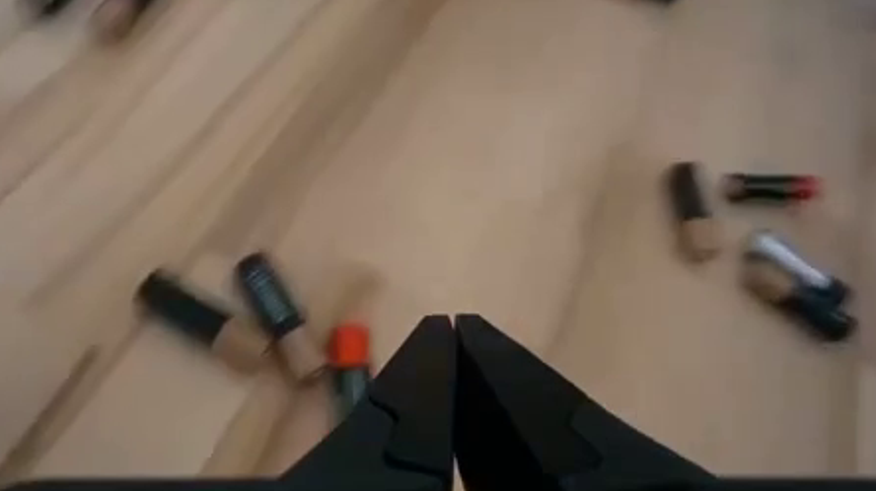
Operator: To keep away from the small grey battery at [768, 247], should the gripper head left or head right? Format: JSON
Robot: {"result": "left"}
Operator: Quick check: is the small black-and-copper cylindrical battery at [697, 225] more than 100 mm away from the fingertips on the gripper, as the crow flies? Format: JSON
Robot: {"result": true}
